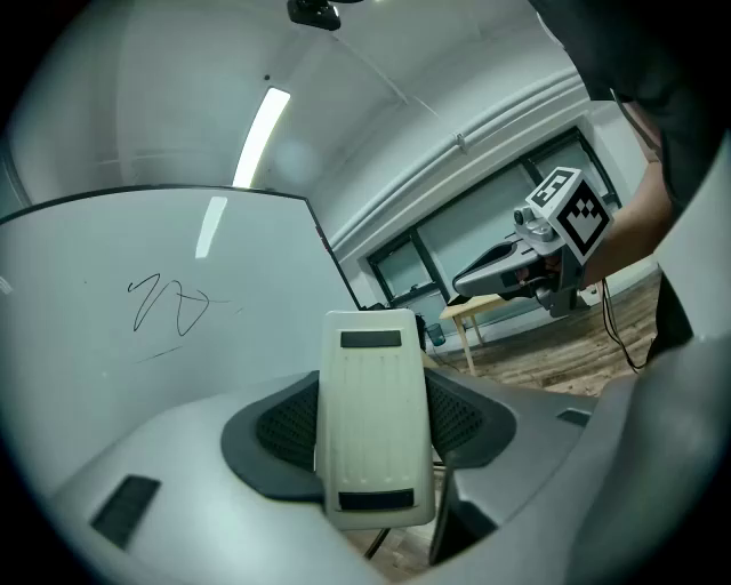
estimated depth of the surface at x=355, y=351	8.3cm
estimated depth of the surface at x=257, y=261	46.0cm
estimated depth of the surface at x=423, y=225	234.7cm
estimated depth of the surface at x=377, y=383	7.4cm
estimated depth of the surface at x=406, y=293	284.1cm
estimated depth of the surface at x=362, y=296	302.0cm
